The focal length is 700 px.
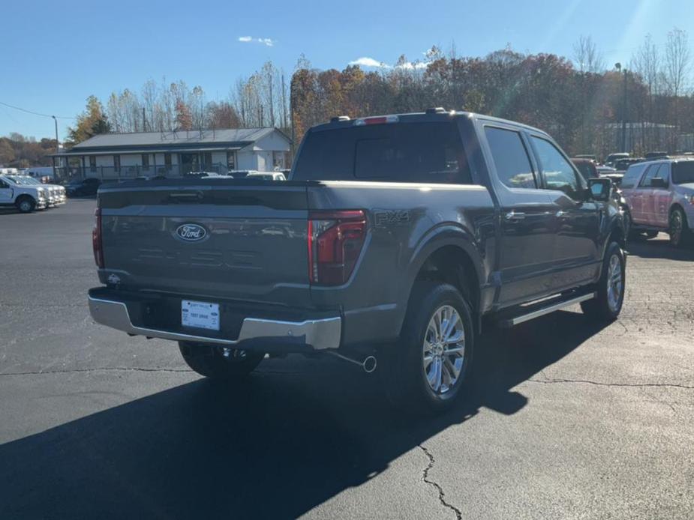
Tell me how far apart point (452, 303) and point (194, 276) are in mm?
1796

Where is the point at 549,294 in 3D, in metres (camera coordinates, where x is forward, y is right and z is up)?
(6.56, 1.91, -0.32)

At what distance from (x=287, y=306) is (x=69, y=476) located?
1586 millimetres

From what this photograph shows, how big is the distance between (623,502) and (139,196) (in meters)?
3.44

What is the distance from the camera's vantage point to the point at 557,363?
618cm

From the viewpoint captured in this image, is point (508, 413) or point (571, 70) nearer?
point (508, 413)

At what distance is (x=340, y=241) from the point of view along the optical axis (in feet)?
12.9

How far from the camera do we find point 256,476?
156 inches

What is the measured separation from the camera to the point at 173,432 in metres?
4.67

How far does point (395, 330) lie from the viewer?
4379 mm

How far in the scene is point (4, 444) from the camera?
14.8 ft

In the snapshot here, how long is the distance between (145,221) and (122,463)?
154 centimetres

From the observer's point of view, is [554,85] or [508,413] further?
[554,85]

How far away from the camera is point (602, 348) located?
6.66m

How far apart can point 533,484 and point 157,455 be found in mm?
2236

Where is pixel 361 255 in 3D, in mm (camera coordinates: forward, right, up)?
(4035, 83, 28)

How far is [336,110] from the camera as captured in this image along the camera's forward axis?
52.3 meters

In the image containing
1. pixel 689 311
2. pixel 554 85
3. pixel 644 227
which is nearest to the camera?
pixel 689 311

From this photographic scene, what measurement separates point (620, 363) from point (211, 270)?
3.80 meters

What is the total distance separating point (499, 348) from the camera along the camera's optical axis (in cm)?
675

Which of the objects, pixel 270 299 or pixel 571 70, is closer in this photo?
pixel 270 299

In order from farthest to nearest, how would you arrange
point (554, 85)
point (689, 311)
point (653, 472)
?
point (554, 85)
point (689, 311)
point (653, 472)

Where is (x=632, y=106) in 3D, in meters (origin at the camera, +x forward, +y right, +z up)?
(50.31, 20.65, 11.09)
